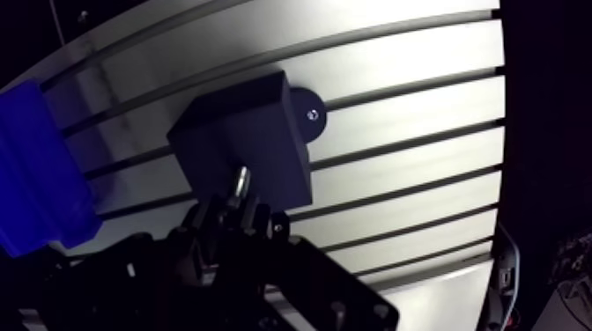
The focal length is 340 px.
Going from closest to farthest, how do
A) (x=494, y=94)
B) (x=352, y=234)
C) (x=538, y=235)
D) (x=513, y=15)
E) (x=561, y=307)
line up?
(x=494, y=94) < (x=352, y=234) < (x=513, y=15) < (x=538, y=235) < (x=561, y=307)

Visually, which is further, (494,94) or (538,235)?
(538,235)

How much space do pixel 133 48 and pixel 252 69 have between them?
0.098 m

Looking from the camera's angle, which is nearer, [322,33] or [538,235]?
[322,33]

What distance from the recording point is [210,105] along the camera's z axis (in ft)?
0.729

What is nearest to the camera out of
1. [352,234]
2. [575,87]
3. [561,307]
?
[352,234]

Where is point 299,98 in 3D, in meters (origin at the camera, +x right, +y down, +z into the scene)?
(0.005, -0.057, 0.246)

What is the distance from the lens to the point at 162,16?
8.64 inches

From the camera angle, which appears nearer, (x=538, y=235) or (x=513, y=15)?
(x=513, y=15)

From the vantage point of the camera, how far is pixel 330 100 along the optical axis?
10.44 inches

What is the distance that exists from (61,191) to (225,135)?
7.23 inches

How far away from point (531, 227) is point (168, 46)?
6.770 ft

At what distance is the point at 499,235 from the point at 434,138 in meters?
0.200

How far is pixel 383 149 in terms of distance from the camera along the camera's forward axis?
28.7 cm

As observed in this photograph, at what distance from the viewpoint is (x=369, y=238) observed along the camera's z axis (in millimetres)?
343

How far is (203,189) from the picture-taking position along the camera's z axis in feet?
0.703

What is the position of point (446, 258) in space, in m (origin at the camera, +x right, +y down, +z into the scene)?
(0.180, 0.098, 0.358)

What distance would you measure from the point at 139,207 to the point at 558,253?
2.388 m

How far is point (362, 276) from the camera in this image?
0.369m

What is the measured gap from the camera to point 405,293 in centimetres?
37.6

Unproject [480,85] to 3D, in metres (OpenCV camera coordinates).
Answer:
(0.160, -0.076, 0.249)

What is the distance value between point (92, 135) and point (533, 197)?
192.1cm

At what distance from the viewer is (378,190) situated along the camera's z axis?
0.997 feet
